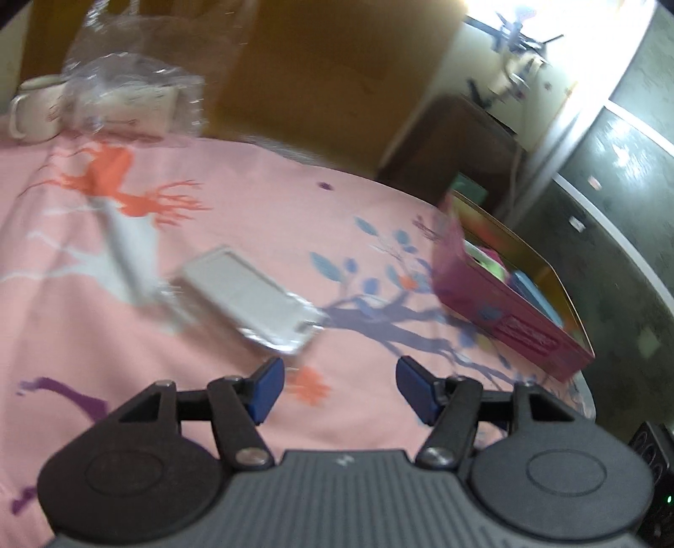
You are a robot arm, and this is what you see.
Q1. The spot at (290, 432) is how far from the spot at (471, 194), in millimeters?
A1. 635 mm

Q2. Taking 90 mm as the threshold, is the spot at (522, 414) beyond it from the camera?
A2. No

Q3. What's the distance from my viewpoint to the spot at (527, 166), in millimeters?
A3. 702 mm

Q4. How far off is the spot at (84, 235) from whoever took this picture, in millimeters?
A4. 193 mm

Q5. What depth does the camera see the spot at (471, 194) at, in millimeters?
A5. 642 mm

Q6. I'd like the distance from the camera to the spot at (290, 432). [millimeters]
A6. 184 mm

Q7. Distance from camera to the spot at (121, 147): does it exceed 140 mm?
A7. Yes

